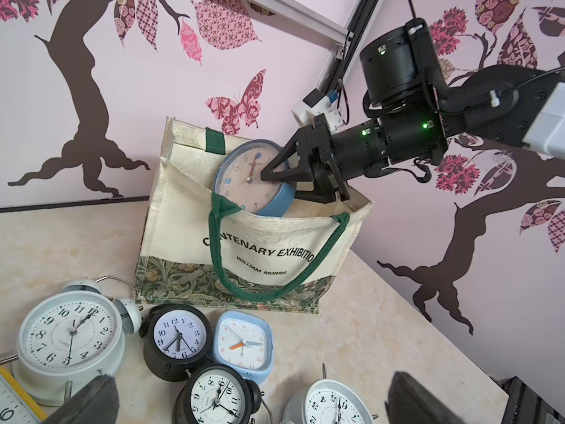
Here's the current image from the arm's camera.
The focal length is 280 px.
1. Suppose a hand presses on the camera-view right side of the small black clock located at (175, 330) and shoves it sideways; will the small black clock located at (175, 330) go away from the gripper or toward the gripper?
away from the gripper
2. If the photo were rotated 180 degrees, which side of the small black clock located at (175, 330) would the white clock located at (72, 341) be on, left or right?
right
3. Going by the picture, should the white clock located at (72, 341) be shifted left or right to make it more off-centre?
left
